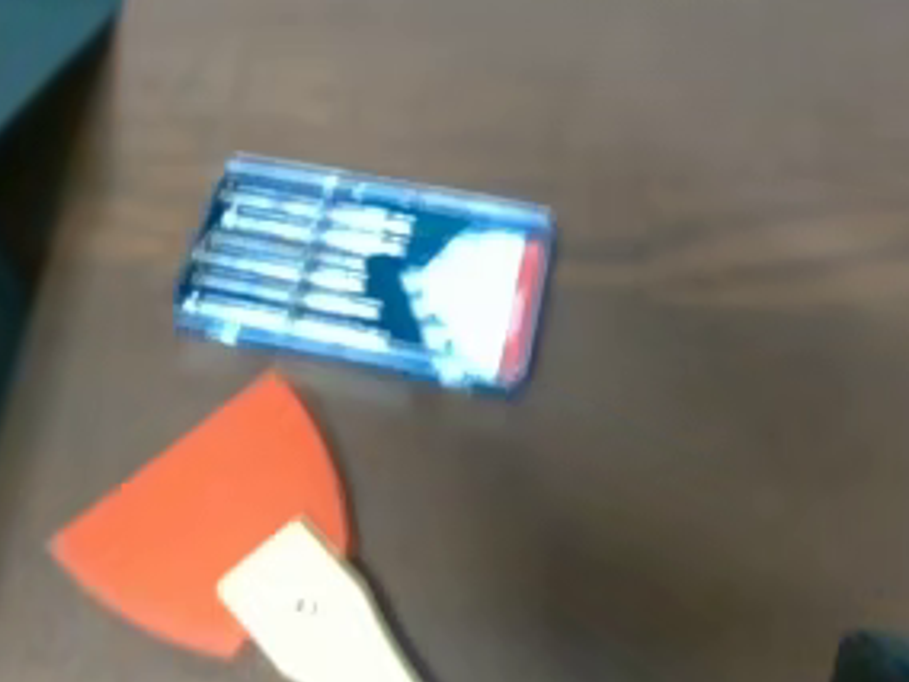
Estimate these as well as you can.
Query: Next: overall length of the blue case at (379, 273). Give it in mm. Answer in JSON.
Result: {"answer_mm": 131}
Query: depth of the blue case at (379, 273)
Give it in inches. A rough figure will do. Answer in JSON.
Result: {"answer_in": 15}
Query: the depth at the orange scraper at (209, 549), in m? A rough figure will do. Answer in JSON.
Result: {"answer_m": 0.34}
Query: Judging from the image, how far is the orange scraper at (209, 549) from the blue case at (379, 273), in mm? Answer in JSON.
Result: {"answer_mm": 119}
